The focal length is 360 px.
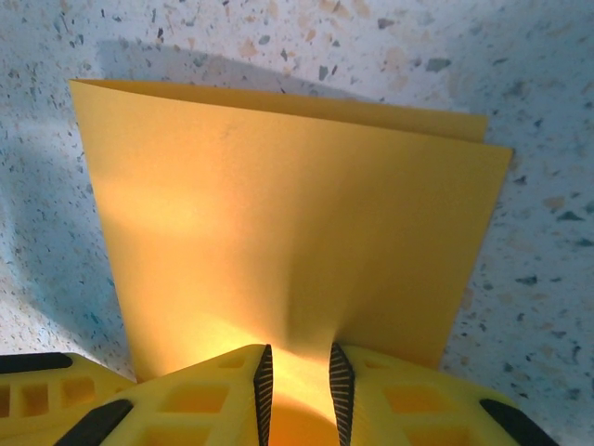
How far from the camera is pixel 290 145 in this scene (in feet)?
0.25

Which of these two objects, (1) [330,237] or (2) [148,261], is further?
(2) [148,261]

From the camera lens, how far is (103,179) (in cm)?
10.7

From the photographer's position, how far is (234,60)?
3.13 inches

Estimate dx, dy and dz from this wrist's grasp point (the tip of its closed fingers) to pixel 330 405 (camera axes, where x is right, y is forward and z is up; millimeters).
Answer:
(8, 6, -14)

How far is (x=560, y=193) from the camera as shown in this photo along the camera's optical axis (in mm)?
59

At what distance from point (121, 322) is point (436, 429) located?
12.2cm

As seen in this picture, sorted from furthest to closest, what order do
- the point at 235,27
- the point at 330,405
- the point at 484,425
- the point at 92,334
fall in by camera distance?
the point at 92,334, the point at 330,405, the point at 235,27, the point at 484,425

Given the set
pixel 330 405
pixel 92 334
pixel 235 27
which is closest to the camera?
pixel 235 27

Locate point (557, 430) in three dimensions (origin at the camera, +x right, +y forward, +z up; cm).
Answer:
(5.2, 7.2, -4.1)

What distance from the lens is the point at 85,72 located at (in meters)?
0.10

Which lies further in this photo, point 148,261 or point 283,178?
point 148,261

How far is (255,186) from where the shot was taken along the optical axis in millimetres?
84

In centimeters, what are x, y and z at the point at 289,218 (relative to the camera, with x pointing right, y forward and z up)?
(-0.2, 8.3, 0.2)

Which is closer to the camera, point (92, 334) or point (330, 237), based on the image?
point (330, 237)

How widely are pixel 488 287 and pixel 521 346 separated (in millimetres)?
13

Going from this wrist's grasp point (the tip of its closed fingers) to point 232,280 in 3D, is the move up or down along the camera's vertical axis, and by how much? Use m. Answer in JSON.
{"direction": "up", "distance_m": 0.020}

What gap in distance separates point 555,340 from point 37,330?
0.703 ft

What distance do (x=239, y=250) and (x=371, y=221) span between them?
0.118 ft

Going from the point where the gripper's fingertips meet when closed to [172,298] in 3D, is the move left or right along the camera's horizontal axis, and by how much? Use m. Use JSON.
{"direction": "left", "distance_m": 0.041}

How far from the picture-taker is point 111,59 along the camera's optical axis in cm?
9.7

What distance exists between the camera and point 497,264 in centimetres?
6.7

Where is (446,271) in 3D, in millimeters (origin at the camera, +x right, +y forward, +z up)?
(29, 71, -9)

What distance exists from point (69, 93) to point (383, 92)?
97 millimetres

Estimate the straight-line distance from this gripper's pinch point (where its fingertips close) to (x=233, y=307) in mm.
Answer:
25

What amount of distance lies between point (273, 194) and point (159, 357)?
8.4cm

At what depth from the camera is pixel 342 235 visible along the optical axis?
78mm
